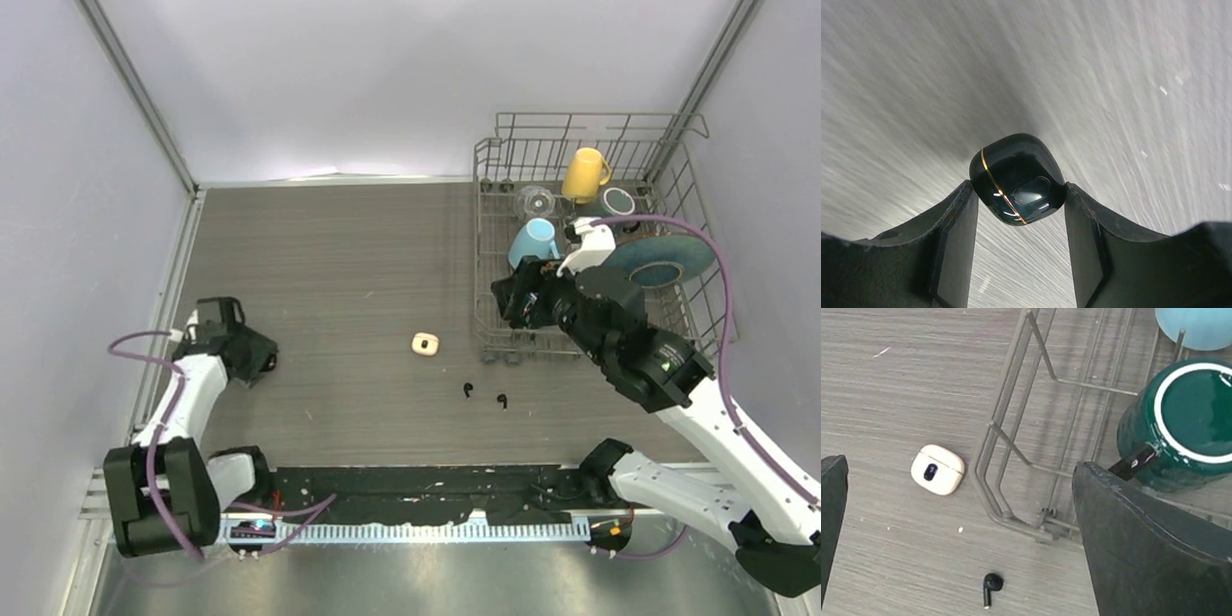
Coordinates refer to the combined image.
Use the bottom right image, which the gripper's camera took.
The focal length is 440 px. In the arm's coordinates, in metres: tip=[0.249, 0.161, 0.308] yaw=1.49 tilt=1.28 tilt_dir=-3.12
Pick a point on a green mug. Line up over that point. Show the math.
Green mug: pixel (1194, 423)
Where the gripper would land: (1036, 528)
Offset right in the image: about 0.104 m
Offset up in the image: about 0.067 m
Image right, in the arm's axes = (cos(yaw), sin(yaw)) = (cos(1.49), sin(1.49)) = (0.081, 0.997)
Image up, in the arm's axes = (-sin(yaw), cos(yaw)) = (-0.997, 0.081)
Move = offset right * image right + offset up * image up = 0.104 * (0.081, 0.997) + 0.067 * (-0.997, 0.081) = (-0.058, 0.109) m
Target = tip + move = (0.249, 0.161) + (-0.058, 0.109) = (0.191, 0.270) m
Length of the move = sqrt((-0.058)^2 + 0.109^2) = 0.123 m
Lined up before the move (within 0.02 m)? 0.123 >= 0.02, so no
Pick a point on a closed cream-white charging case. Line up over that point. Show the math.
Closed cream-white charging case: pixel (937, 468)
Where the gripper would land: (1036, 528)
Offset right in the image: about -0.119 m
Offset up in the image: about 0.081 m
Image right, in the arm's axes = (cos(yaw), sin(yaw)) = (cos(1.49), sin(1.49)) = (0.081, 0.997)
Image up, in the arm's axes = (-sin(yaw), cos(yaw)) = (-0.997, 0.081)
Move = offset right * image right + offset up * image up = -0.119 * (0.081, 0.997) + 0.081 * (-0.997, 0.081) = (-0.090, -0.112) m
Target = tip + move = (0.249, 0.161) + (-0.090, -0.112) = (0.159, 0.049) m
Length of the move = sqrt((-0.090)^2 + (-0.112)^2) = 0.144 m
Lined up before the move (within 0.02 m)? 0.144 >= 0.02, so no
